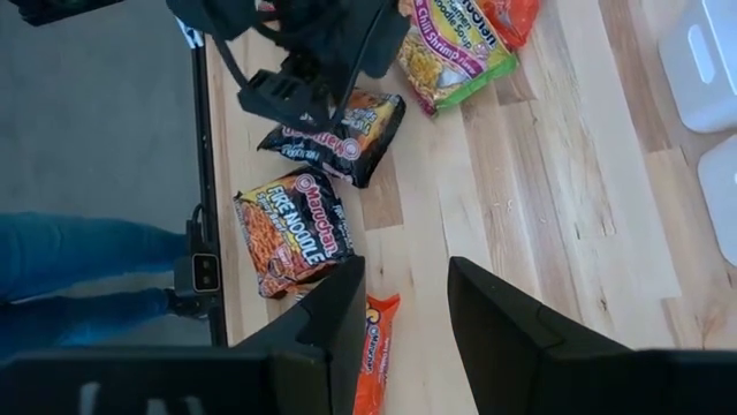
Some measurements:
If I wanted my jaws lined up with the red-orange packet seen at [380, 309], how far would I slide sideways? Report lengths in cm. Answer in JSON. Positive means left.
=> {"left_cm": 0.3}
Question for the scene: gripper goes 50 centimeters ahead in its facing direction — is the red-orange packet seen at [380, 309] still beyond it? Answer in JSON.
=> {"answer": false}
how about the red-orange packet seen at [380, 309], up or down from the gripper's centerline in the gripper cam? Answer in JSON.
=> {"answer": "down"}
